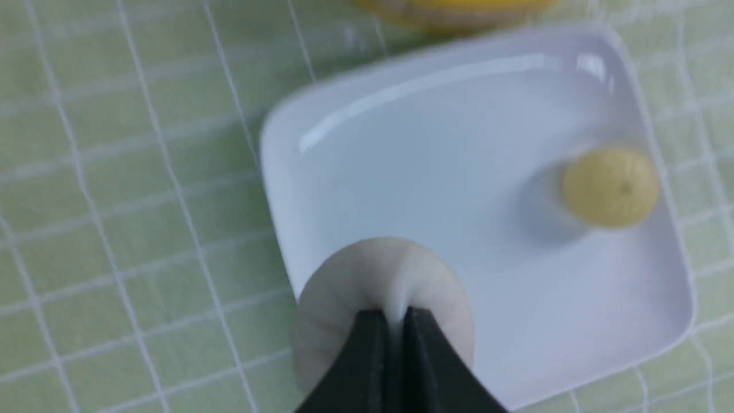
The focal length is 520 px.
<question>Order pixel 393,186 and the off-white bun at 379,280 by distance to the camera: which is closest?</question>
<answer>The off-white bun at 379,280</answer>
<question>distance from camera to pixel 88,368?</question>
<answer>Around 12.0 inches</answer>
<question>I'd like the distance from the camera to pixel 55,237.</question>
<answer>Around 11.9 inches</answer>
